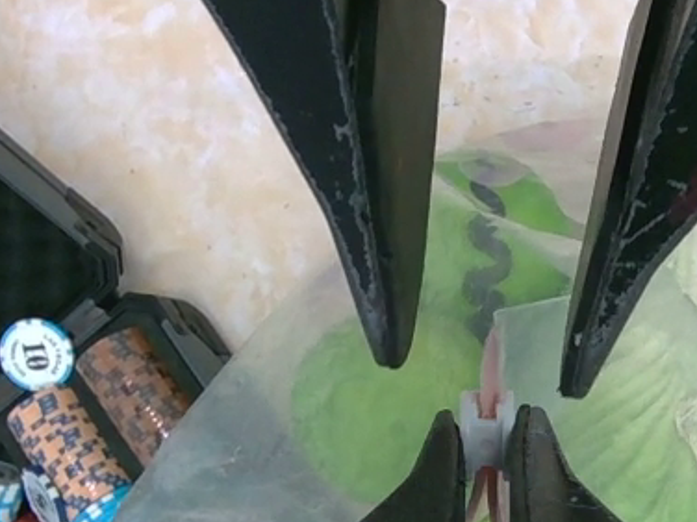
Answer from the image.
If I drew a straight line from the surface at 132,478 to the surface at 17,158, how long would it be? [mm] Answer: 176mm
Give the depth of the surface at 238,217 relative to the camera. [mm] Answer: 502mm
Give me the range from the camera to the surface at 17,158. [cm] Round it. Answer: 45cm
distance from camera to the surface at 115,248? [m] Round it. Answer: 0.47m
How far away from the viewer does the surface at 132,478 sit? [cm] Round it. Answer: 44cm
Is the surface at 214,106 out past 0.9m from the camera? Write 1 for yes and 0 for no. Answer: 0
